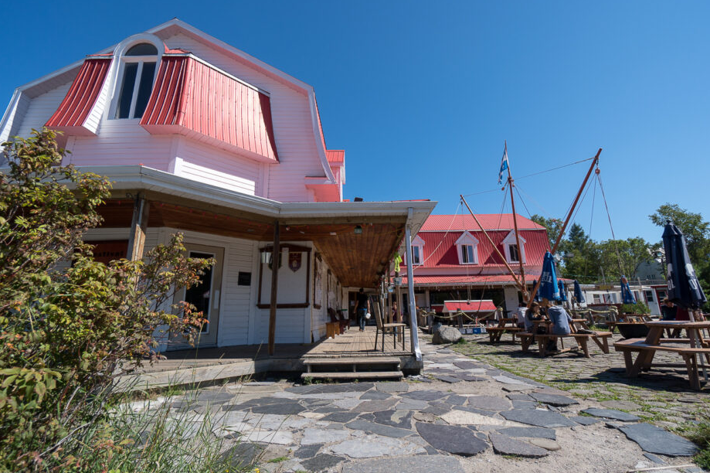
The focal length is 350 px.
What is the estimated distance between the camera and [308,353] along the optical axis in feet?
23.0

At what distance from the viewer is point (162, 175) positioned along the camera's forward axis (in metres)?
5.62

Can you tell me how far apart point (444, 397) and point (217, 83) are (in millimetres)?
9270

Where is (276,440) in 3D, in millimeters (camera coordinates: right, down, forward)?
(-755, 1965, 3458)

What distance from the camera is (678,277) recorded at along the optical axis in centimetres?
614

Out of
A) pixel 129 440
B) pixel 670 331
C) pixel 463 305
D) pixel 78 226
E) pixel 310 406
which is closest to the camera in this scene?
pixel 129 440

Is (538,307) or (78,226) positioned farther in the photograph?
(538,307)

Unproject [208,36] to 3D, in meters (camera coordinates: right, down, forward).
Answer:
(-4.19, -5.75, 10.14)

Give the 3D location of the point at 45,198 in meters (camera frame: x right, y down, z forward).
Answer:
(-1.92, -0.24, 2.25)

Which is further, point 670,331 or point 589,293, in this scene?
point 589,293

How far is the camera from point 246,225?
323 inches

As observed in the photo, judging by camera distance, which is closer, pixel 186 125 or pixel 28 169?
pixel 28 169

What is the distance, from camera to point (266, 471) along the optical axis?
8.92 feet

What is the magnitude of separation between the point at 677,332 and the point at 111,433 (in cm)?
1228

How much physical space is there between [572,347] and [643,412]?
22.8 feet

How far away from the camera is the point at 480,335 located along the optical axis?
659 inches

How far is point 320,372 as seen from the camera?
6.68m

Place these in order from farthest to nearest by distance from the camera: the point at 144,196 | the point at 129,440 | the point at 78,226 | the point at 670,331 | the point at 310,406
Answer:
the point at 670,331, the point at 144,196, the point at 310,406, the point at 78,226, the point at 129,440

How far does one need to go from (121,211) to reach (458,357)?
846 cm

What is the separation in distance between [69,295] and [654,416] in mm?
5450

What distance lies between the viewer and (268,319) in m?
9.43

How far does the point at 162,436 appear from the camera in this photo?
2.34 metres

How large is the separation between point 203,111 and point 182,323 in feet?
25.7
